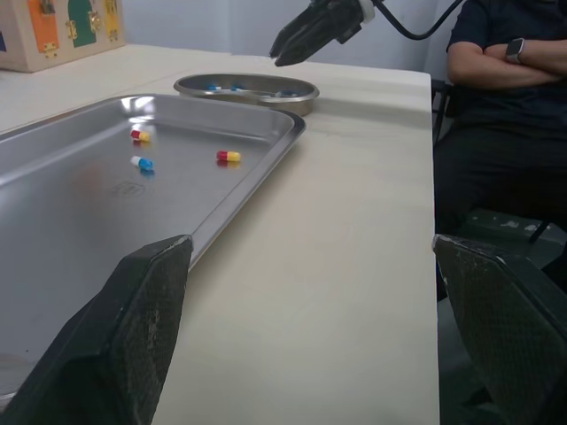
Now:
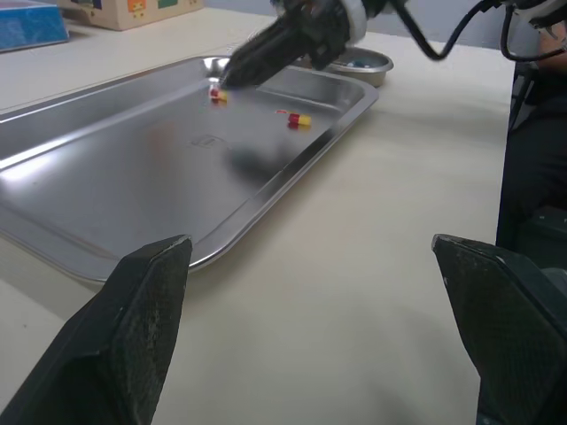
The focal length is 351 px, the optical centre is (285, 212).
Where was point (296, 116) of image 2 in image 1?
[224, 153]
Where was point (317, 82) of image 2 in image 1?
[243, 115]
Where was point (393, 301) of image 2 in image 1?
[339, 347]
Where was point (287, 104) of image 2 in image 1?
[215, 140]
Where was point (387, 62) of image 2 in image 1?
[313, 89]
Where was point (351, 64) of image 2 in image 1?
[278, 93]
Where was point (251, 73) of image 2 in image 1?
moved
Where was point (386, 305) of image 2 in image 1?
[332, 353]
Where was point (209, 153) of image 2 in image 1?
[131, 201]
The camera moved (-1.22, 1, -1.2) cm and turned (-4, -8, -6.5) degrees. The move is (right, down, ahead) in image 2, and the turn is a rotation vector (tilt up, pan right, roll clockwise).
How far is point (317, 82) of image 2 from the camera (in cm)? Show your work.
Match in image 1: (243, 115)
Lens distortion: small
With the camera's turn undone = (243, 115) rotated by (4, 8, 6.5) degrees = (305, 87)
Disparity in x = 305 − 317 = -12 px
Pixels from centre = 305 − 285 = 20 px
Depth = (focal length × move right − pixels from centre × move ahead) ÷ disparity = (351 × (-1.22) − 20 × (-1.2)) ÷ (-12) = (-428.22 − (-24)) ÷ (-12) = -404.22 ÷ (-12) = 33.7 cm
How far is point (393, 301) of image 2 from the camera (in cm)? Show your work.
Match in image 1: (339, 347)
Lens distortion: small
With the camera's turn undone = (339, 347) rotated by (4, 8, 6.5) degrees = (374, 331)
Disparity in y = 331 − 301 = 30 px
Pixels from centre = 331 − 212 = 119 px
Depth = (focal length × move down − pixels from centre × move ahead) ÷ disparity = (351 × 1 − 119 × (-1.2)) ÷ 30 = (351 − (-142.8)) ÷ 30 = 493.8 ÷ 30 = 16.5 cm
